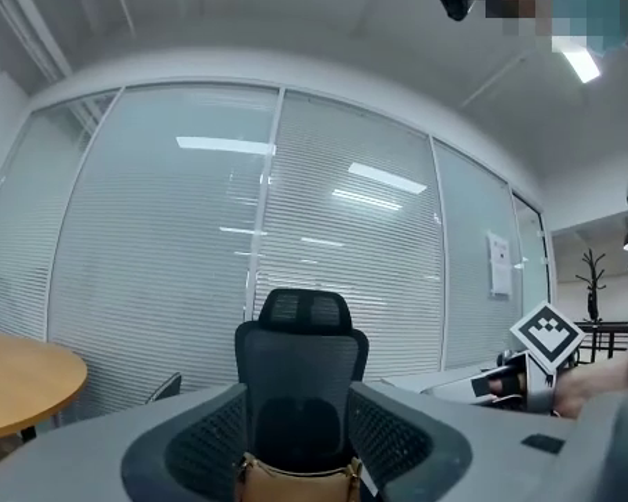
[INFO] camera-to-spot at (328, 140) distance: 116.4 centimetres.
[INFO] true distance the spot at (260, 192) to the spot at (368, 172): 62.4 centimetres.
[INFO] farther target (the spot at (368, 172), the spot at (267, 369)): The spot at (368, 172).
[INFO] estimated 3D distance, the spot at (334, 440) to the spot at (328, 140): 145.4 centimetres.
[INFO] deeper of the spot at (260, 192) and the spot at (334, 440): The spot at (260, 192).
